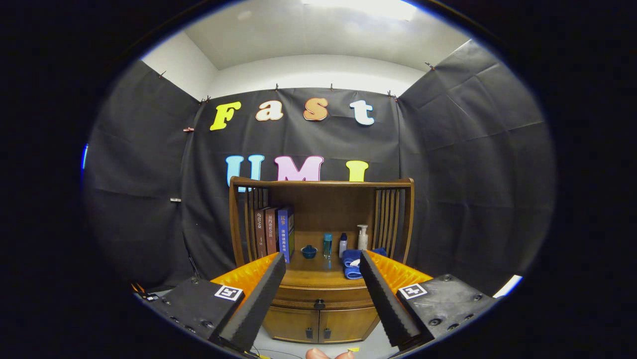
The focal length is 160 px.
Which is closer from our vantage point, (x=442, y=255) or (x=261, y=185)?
(x=261, y=185)

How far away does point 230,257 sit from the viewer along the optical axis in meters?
1.098

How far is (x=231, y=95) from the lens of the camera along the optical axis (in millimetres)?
1239

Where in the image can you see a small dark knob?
[319,304]

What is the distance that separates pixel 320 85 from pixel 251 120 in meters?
0.759

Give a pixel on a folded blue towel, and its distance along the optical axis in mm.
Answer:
(352, 266), 514 mm

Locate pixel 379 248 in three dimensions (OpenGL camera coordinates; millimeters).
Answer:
(280, -343, -701)

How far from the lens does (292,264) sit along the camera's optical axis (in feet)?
2.019

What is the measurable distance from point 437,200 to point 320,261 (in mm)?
893

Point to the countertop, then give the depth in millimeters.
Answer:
[318, 271], 552 millimeters

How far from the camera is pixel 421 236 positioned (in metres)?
1.026

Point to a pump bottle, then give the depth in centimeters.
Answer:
(362, 237), 73.4 centimeters

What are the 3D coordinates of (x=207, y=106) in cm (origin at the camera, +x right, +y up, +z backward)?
(-121.6, 96.4, -120.9)

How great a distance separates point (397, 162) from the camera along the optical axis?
1206 millimetres

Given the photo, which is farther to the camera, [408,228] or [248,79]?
[248,79]

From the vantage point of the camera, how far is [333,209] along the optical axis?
0.817 m

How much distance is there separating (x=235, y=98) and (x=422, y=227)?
214.0 centimetres

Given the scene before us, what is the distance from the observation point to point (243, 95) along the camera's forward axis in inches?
48.93

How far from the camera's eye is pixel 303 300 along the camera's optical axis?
436mm

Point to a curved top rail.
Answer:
(321,182)

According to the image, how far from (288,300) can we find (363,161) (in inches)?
43.80

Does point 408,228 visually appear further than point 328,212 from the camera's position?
No

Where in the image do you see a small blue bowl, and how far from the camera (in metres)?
[309, 252], 0.691 metres
